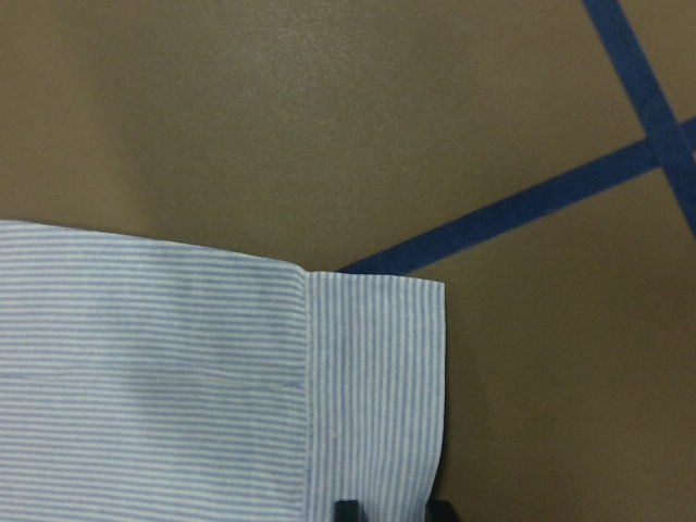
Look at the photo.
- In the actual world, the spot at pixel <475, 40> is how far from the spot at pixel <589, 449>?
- 13.4 cm
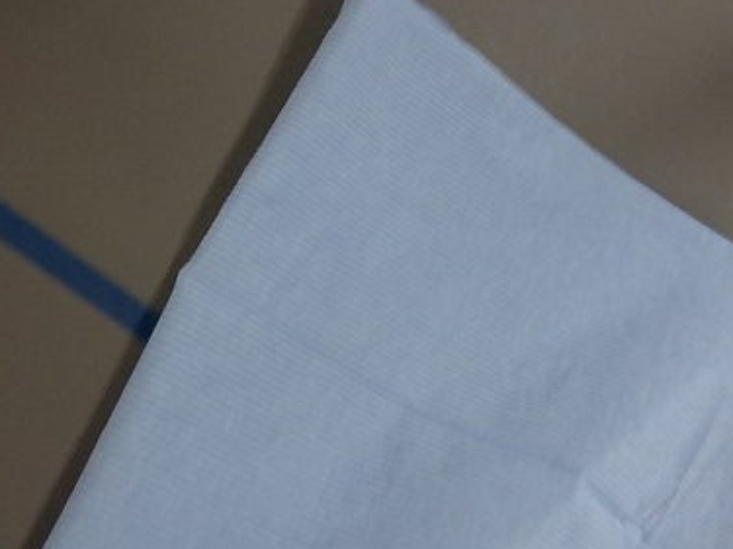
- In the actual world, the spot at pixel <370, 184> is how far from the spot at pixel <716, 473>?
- 20.7 cm
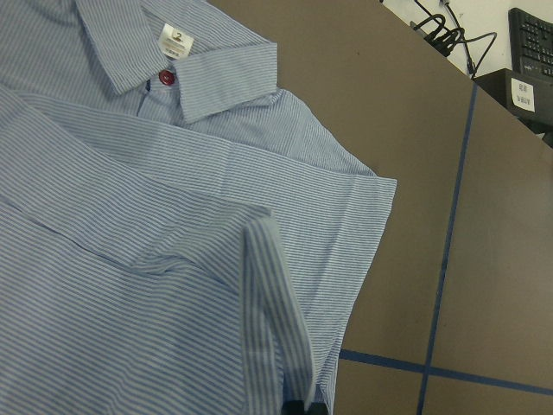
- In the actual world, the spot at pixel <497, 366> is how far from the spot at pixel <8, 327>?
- 60.0 cm
